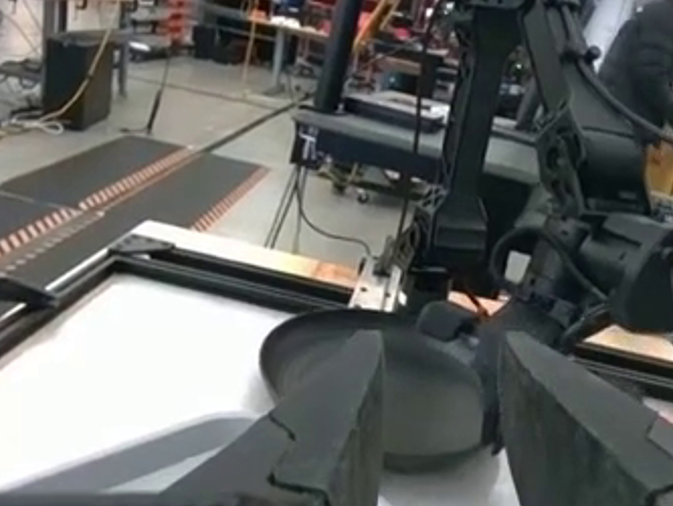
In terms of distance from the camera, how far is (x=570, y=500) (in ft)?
0.24

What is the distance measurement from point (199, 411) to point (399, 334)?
0.885ft

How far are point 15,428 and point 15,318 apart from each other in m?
0.17

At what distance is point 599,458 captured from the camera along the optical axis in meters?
0.07

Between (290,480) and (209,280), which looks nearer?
(290,480)

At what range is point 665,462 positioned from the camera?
6.2 centimetres

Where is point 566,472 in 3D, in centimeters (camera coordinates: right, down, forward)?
(2.7, 2.5, 7.4)

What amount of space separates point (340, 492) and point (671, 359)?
0.95 meters

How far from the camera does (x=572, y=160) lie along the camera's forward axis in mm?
486

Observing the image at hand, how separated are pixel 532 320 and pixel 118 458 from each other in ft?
1.12

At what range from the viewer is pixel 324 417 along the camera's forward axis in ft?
0.24

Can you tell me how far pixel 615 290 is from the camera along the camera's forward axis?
0.45 metres

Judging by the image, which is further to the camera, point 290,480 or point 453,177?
point 453,177

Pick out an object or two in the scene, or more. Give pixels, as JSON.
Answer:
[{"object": "person", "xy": [665, 37]}]

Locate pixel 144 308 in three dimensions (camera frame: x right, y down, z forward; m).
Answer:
(-0.236, 0.069, 0.830)

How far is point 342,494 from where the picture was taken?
0.06 meters

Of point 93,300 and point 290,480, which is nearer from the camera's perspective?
point 290,480

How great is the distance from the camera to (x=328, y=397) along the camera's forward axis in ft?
0.26
